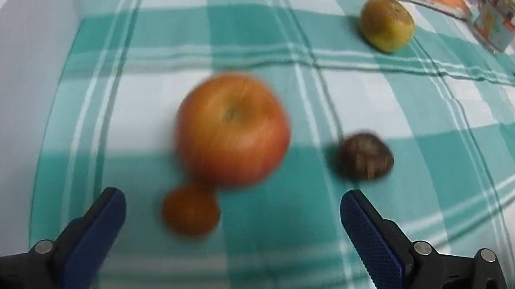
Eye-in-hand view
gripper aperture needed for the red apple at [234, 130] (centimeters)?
Something like 5.9 centimeters.
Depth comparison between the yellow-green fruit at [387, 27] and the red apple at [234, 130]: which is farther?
The yellow-green fruit is more distant.
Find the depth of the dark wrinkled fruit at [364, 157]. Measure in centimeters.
The camera is 15.2 centimeters from the dark wrinkled fruit at [364, 157].
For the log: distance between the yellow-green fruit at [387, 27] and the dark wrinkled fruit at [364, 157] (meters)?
About 0.156 meters, straight-line.
